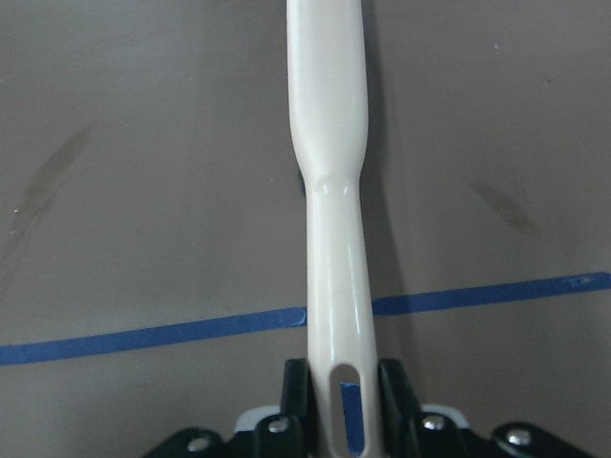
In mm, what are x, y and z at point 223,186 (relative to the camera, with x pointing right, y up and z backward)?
(-49, 26, -258)

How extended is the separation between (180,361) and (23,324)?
0.087 meters

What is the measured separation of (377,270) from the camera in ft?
0.815

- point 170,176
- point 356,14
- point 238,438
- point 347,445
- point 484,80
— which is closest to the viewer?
point 238,438

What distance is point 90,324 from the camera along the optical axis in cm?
23.7

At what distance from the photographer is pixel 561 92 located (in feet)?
0.918

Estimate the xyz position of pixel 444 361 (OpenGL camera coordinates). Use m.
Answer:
(0.073, -0.070, -0.238)

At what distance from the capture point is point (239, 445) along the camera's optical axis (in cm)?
10.8

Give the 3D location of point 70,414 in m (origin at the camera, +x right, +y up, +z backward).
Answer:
(-0.122, -0.095, -0.226)

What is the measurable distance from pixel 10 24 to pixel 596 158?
375 mm

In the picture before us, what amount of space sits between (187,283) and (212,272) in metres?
0.015

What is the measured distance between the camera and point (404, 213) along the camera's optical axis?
0.257 meters

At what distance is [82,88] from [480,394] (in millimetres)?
290

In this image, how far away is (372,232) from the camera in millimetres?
254

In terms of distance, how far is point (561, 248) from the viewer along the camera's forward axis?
0.255 m

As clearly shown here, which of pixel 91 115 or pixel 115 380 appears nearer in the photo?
pixel 115 380

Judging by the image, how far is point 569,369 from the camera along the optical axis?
0.239 metres

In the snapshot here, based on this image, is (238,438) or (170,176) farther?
(170,176)

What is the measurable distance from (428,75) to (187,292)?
0.197 m

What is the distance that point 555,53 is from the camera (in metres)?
0.286

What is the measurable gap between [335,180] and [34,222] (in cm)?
17.7

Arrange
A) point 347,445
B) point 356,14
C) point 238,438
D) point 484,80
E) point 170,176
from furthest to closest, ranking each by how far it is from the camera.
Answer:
point 484,80, point 170,176, point 356,14, point 347,445, point 238,438

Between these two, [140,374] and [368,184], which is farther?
[368,184]
